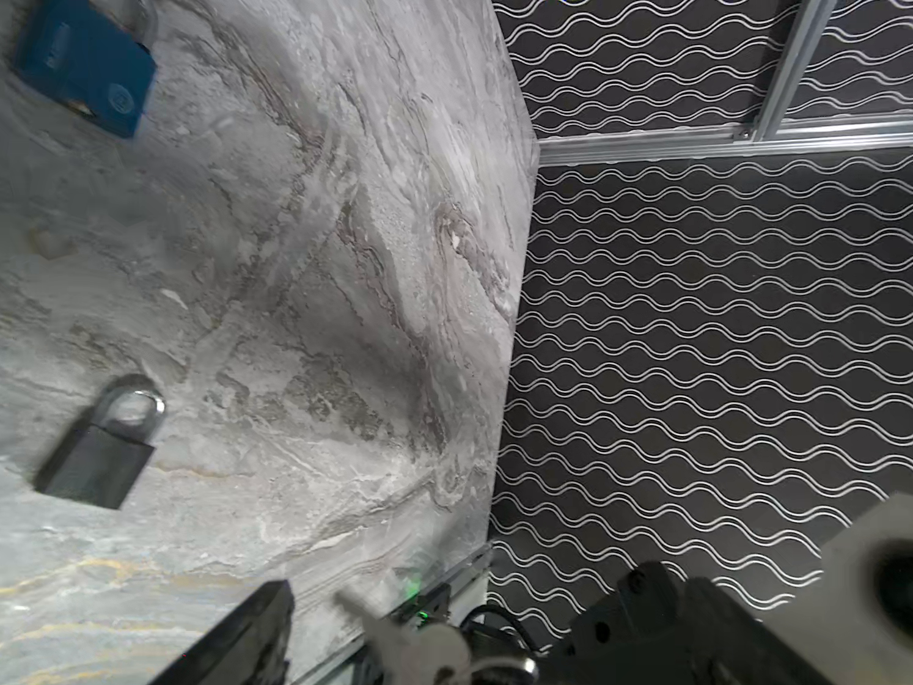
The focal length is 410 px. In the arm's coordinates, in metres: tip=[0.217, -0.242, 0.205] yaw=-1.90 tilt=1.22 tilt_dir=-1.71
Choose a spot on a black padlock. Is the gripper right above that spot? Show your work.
Black padlock: pixel (97, 462)
Spot straight below the gripper: (485, 580)
Gap right in the image ≈ 0.020 m, after correcting for the viewing angle (in raw pixels, the point is left of the landing spot)
Gap up in the image ≈ -0.021 m, after correcting for the viewing angle (in raw pixels, the point is above the landing spot)
Image right, in the arm's axes = (cos(yaw), sin(yaw)) = (cos(-1.90), sin(-1.90)) = (-0.323, -0.946)
Image up, in the arm's axes = (-sin(yaw), cos(yaw)) = (0.946, -0.323)
Move = gap right × image right + gap up × image up = 0.020 × (-0.323, -0.946) + (-0.021) × (0.946, -0.323) = (-0.026, -0.012) m
New position = tip + move = (0.217, -0.242) + (-0.026, -0.012) = (0.191, -0.254) m
Length of the move = √((-0.026)² + (-0.012)²) = 0.029 m
Lined up (within 0.02 m)? 0.029 ≥ 0.02, so no
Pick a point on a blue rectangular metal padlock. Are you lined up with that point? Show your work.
Blue rectangular metal padlock: pixel (80, 59)
Spot straight below the gripper: (485, 580)
Gap right in the image ≈ 0.045 m, after correcting for the viewing angle (in raw pixels, the point is left of the landing spot)
Gap up in the image ≈ 0.128 m
Image right, in the arm's axes = (cos(yaw), sin(yaw)) = (cos(-1.90), sin(-1.90)) = (-0.323, -0.946)
Image up, in the arm's axes = (-sin(yaw), cos(yaw)) = (0.946, -0.323)
Move = gap right × image right + gap up × image up = 0.045 × (-0.323, -0.946) + 0.128 × (0.946, -0.323) = (0.107, -0.084) m
New position = tip + move = (0.217, -0.242) + (0.107, -0.084) = (0.324, -0.326) m
Length of the move = √(0.107² + (-0.084)²) = 0.136 m
Lined up (within 0.02 m)? 0.136 ≥ 0.02, so no
